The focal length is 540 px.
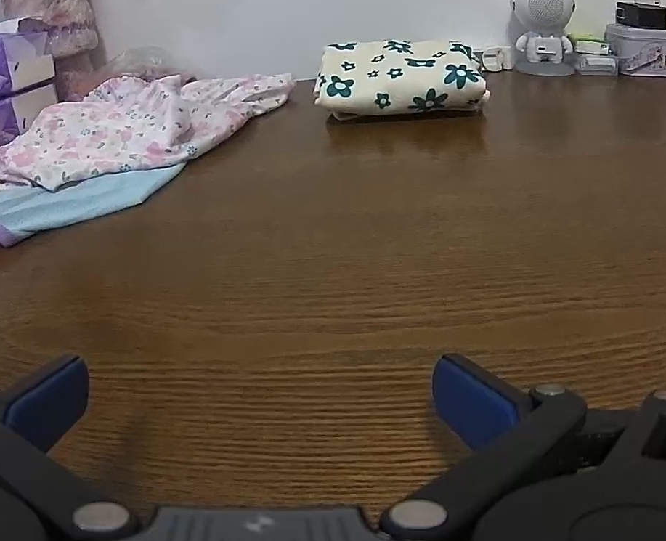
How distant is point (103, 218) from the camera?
35.9 centimetres

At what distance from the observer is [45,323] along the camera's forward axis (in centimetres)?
24.9

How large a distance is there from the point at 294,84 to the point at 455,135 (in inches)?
10.30

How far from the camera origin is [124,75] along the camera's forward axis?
0.609 meters

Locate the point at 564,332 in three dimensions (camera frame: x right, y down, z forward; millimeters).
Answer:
(97, 27, 212)

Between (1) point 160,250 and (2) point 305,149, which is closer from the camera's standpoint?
(1) point 160,250

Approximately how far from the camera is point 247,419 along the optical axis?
18.9 centimetres

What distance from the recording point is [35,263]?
12.14 inches

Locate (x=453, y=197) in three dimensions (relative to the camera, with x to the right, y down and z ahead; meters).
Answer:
(0.076, -0.045, 0.336)

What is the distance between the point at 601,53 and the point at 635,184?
388mm

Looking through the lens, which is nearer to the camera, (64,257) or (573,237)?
(573,237)

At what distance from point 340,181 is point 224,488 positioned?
0.252m

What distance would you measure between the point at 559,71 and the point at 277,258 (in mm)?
527

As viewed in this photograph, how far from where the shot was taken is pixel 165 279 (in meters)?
0.280

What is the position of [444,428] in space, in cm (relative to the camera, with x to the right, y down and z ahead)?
(3.9, 5.4, 17.8)

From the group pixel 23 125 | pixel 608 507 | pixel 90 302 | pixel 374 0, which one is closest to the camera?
pixel 608 507

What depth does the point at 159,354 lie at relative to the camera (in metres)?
0.224

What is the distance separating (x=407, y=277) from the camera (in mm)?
261

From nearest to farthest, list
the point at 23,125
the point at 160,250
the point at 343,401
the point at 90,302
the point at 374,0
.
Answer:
the point at 343,401, the point at 90,302, the point at 160,250, the point at 23,125, the point at 374,0

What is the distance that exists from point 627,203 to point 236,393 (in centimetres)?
25.9

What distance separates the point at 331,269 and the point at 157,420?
0.391 feet

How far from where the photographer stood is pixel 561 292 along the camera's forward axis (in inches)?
9.29

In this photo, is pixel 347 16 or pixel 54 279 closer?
pixel 54 279
